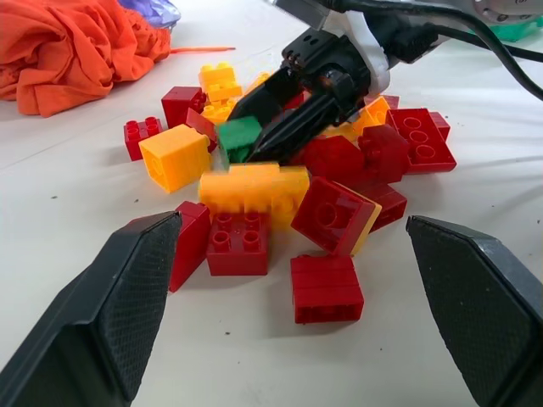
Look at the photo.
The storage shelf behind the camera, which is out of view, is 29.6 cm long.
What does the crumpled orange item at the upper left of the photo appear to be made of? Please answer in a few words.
Soft woven fabric

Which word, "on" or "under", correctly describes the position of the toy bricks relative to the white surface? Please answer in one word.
On

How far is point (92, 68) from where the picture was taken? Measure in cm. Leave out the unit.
33.7

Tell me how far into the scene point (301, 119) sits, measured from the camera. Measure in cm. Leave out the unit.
20.1

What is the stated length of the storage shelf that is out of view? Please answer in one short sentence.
The storage shelf is stated to be 29.6 cm long.

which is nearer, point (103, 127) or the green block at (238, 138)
green block at (238, 138)

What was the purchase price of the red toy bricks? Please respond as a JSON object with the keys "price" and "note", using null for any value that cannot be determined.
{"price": null, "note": "The purchase price cannot be determined from the photo."}

